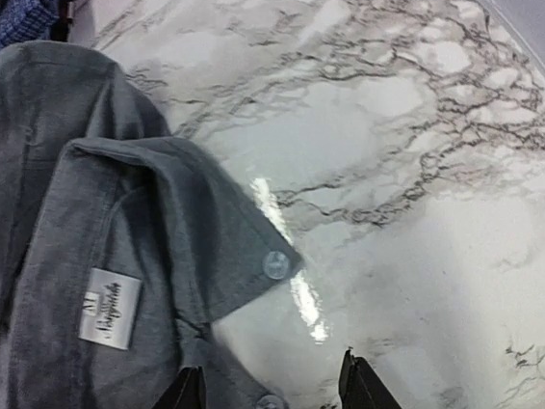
Relative to the gripper's fingertips, what are the x, y and z of the pale round button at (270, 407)? Camera axes x right, y down, z forward; units m.
Answer: (0.003, 0.034, 0.037)
